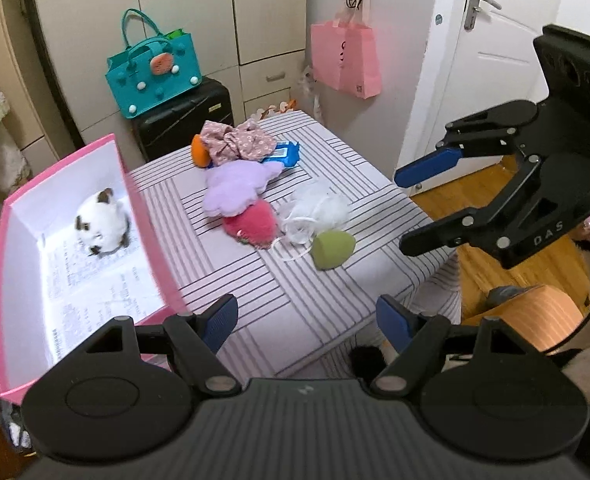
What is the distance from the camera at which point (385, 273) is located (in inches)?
12.61

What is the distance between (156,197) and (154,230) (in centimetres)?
6.5

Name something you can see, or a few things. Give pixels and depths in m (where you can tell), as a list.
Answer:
- pink box (153, 240)
- pink plush (254, 225): 0.324 m
- green pouch (332, 248): 0.313 m
- striped bench (301, 303): 0.301 m
- lilac plush (239, 186): 0.322 m
- blue packet (285, 153): 0.392 m

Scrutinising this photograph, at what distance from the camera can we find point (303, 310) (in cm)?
29.7

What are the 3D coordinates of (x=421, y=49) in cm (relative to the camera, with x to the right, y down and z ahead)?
(37.4, -56.9, 67.2)

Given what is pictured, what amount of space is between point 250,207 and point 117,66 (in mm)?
779

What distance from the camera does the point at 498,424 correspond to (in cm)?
3.7

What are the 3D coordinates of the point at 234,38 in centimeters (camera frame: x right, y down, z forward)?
(-24.8, -79.5, 93.4)

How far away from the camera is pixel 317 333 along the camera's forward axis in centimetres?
28.1

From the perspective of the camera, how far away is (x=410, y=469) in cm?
3.3

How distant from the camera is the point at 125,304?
290 mm

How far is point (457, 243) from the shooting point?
15.1 centimetres

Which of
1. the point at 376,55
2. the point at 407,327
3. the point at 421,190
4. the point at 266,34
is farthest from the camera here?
the point at 421,190

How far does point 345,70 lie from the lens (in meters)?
0.918

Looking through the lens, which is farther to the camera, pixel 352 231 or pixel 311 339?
pixel 352 231

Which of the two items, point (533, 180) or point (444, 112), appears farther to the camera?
point (444, 112)

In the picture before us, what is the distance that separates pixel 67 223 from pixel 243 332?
1.083ft

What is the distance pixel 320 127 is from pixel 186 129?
0.592 metres
